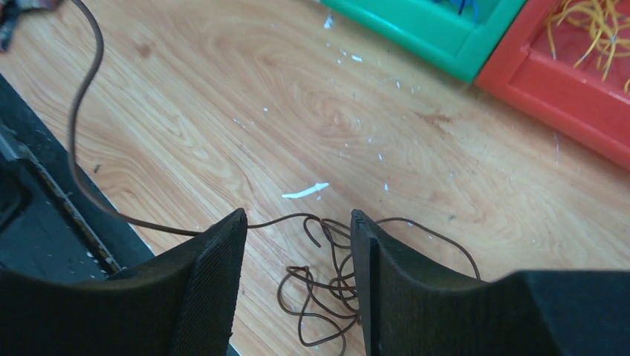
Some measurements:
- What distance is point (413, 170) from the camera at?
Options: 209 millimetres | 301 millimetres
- 209 millimetres
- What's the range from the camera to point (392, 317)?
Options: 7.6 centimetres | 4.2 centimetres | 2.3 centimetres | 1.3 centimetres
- 7.6 centimetres
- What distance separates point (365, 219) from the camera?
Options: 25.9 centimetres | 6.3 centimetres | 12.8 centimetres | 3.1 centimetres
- 12.8 centimetres
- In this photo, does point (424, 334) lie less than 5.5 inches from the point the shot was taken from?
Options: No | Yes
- Yes
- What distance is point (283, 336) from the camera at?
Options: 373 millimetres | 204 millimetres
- 204 millimetres
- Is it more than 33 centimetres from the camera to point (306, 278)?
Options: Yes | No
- No
